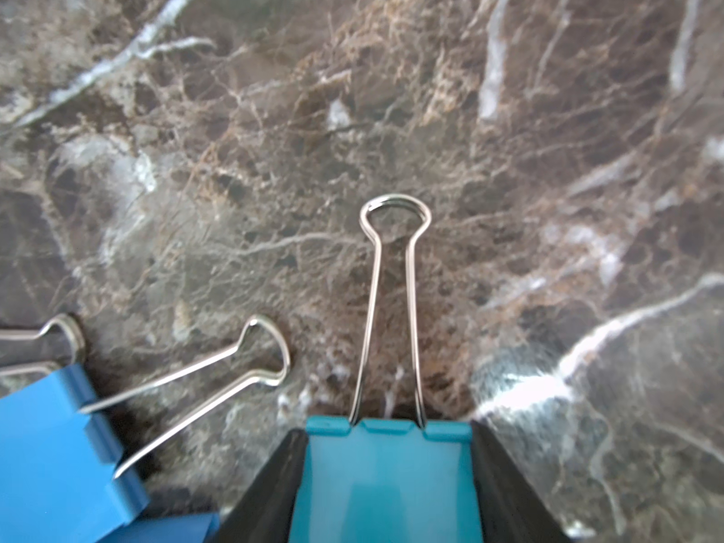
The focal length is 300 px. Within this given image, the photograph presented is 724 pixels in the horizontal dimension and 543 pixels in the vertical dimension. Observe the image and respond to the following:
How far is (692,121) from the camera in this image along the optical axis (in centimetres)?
8.1

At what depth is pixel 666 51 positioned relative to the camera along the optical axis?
0.266ft

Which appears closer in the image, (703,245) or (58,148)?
(703,245)

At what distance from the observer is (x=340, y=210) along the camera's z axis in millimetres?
98

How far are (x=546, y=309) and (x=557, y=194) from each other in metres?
0.033

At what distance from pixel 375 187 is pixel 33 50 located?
0.407 ft

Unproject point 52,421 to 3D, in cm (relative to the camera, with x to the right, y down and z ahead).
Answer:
(-9.6, 4.3, 10.1)

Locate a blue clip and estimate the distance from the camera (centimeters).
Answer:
(35, 446), 9.9 centimeters

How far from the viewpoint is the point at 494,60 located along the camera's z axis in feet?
0.290

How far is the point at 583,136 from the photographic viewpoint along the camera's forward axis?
86mm

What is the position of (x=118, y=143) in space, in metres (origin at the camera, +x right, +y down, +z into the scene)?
(-0.081, -0.040, 0.108)

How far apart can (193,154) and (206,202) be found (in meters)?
0.015

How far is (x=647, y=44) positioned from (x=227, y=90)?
12.6 cm

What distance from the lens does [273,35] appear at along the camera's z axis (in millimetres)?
98

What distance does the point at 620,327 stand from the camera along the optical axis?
88 millimetres

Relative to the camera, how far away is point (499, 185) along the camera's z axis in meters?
0.090
